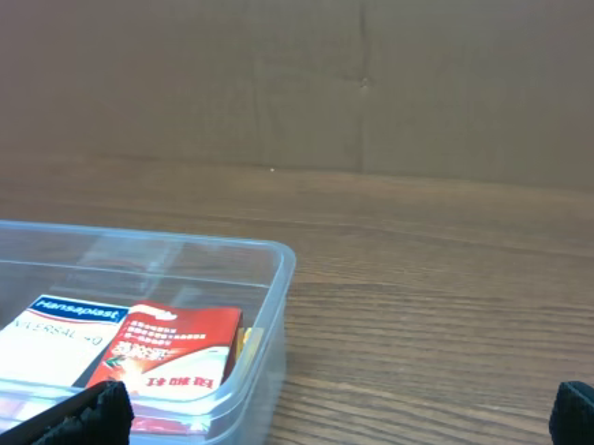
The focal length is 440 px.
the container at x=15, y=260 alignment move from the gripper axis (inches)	left 9.4, down 3.0
